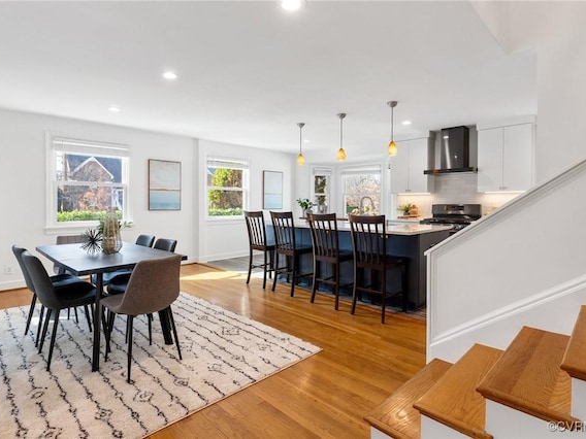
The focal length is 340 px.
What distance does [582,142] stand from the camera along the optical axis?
2422mm

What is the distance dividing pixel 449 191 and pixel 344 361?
4591mm

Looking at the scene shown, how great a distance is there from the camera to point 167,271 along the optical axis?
2435 mm

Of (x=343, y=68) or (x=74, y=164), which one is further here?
(x=74, y=164)

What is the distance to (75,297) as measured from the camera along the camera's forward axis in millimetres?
2564

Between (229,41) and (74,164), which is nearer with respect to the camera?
(229,41)

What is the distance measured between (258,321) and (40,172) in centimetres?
379

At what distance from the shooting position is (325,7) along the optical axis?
7.05 feet

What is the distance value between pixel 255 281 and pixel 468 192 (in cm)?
391

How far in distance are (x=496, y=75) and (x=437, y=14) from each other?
1.52m

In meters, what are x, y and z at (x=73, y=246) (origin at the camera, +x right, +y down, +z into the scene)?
(-2.21, 0.28, 3.39)

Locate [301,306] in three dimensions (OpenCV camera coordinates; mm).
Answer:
(96, 998, 3941)

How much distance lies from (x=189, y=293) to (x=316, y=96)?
292 centimetres

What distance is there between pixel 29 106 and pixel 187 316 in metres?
3.38

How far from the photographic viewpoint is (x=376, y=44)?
266 cm

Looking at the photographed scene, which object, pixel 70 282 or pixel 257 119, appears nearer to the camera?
pixel 70 282

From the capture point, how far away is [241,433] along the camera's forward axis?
5.87 ft

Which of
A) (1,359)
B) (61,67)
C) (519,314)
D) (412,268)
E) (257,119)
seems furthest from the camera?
(257,119)

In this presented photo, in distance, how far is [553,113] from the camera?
2.78m

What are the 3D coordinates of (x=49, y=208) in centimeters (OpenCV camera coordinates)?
(-347, -15, 478)

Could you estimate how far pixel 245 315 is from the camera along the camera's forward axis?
3.60 metres

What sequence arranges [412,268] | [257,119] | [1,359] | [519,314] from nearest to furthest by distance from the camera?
[519,314], [1,359], [412,268], [257,119]

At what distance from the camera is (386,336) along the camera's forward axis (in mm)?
3100
